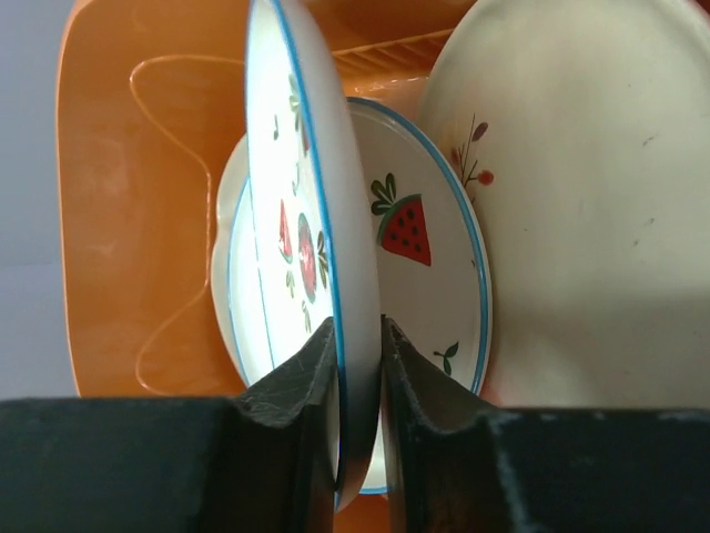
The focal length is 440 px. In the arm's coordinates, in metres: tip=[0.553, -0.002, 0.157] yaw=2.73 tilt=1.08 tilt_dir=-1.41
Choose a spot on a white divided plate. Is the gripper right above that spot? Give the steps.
White divided plate: at (433, 263)
Spot straight below the gripper: (450, 310)
Gap right in the image: about -0.008 m
Gap up in the image: about 0.021 m
Image right, in the arm's axes = (cos(yaw), sin(yaw)) = (cos(2.73), sin(2.73)) = (-0.916, 0.400)
Image up, in the arm's axes = (-sin(yaw), cos(yaw)) = (-0.400, -0.916)
Move = gap right * image right + gap up * image up = -0.008 * (-0.916, 0.400) + 0.021 * (-0.400, -0.916) = (-0.001, -0.022) m
Goal = tip + move = (0.553, -0.002) + (-0.001, -0.022) = (0.552, -0.024) m
Length of the move = sqrt((-0.001)^2 + (-0.022)^2) = 0.022 m
Lined up (within 0.02 m)? 0.022 >= 0.02, so no
